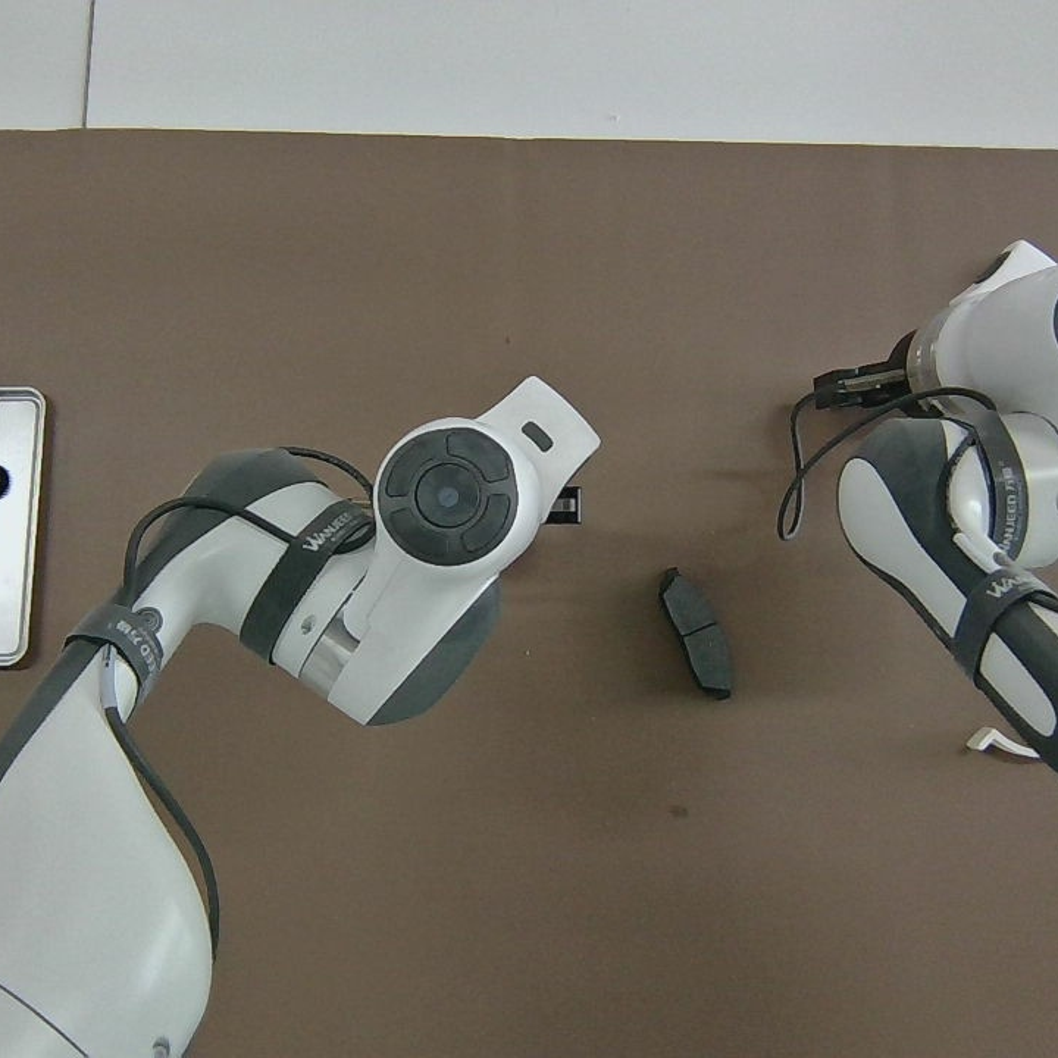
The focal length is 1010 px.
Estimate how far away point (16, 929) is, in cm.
37.4
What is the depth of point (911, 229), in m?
0.925
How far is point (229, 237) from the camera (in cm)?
91.4
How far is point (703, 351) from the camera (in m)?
0.898
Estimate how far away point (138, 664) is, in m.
0.480
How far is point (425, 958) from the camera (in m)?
0.828
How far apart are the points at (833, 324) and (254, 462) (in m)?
0.581
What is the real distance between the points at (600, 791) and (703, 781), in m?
0.088
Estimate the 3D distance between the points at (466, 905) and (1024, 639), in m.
0.517
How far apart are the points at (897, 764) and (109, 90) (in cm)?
93.0
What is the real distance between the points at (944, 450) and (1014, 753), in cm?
40.0
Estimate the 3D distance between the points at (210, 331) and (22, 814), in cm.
57.2
